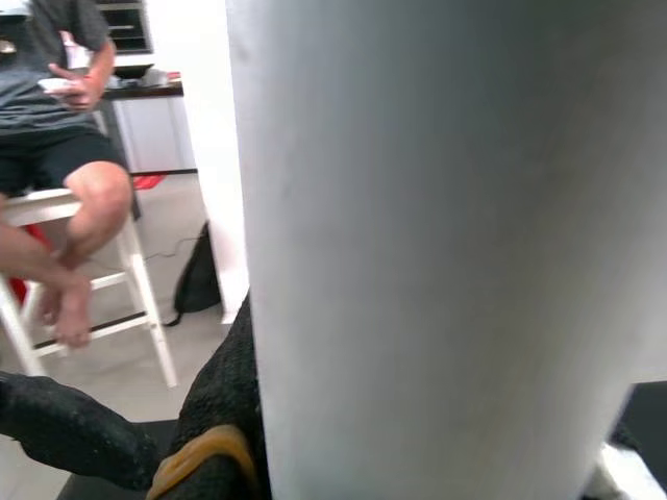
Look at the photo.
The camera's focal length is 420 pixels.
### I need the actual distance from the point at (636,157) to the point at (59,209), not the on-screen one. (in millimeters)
1173 millimeters

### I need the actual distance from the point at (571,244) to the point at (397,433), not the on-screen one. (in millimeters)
35 millimeters

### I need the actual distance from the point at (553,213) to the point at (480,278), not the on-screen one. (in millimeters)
10 millimeters

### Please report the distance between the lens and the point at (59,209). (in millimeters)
992 millimeters

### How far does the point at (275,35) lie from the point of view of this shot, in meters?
0.043 meters

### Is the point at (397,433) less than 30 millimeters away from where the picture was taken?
no

